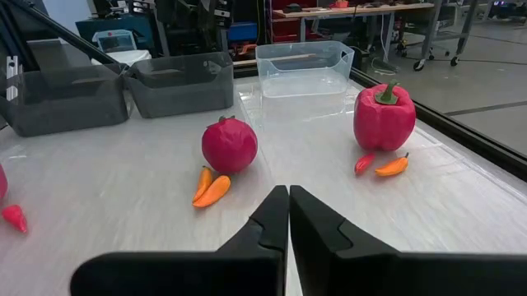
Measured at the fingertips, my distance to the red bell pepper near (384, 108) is 26.4 cm.
